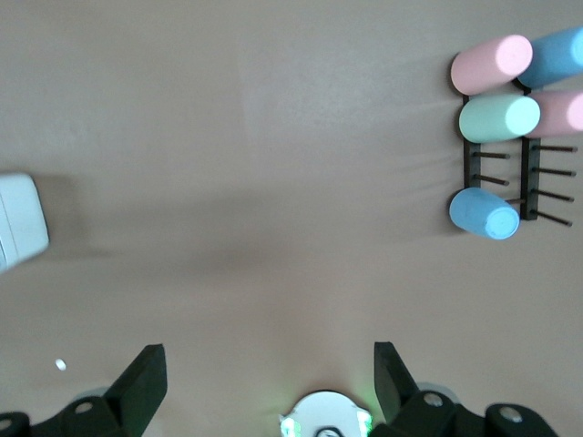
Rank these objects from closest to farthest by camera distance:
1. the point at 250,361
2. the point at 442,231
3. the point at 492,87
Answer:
1. the point at 492,87
2. the point at 442,231
3. the point at 250,361

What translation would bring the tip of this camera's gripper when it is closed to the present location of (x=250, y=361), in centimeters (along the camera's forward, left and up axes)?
(57.3, 8.1, -23.8)

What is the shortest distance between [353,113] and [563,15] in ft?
1.216

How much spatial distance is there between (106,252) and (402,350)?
0.625 meters

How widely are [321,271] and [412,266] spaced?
17.8 cm

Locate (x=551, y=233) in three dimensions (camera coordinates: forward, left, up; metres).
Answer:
(0.669, -0.494, -0.026)

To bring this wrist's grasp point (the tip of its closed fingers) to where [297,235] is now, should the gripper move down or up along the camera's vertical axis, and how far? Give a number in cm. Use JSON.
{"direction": "up", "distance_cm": 3.1}

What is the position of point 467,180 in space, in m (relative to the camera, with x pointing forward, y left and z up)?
(0.639, -0.317, 0.071)

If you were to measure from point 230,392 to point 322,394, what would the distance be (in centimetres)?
19.8

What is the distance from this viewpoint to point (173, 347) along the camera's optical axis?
0.726 m

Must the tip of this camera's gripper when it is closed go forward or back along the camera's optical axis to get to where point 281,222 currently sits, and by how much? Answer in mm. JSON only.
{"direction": "forward", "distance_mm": 499}

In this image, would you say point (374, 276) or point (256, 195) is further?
point (374, 276)

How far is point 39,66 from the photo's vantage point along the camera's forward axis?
1.931 ft

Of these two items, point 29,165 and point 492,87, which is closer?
point 492,87

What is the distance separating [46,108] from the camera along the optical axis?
606 mm

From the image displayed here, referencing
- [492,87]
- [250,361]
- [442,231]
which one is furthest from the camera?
[250,361]

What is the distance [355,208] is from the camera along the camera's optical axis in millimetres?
659

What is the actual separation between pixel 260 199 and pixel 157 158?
0.650 feet

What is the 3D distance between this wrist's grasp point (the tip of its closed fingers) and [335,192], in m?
0.508

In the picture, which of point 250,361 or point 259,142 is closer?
point 259,142

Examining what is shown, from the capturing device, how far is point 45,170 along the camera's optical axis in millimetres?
632

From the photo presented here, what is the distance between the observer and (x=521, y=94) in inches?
23.79

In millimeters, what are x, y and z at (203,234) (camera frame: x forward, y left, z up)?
(667, 171, -27)

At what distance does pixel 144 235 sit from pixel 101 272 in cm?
11.9

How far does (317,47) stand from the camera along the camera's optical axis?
59.1 centimetres

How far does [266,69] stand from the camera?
0.599 metres

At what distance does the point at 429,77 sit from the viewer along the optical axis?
60.2cm
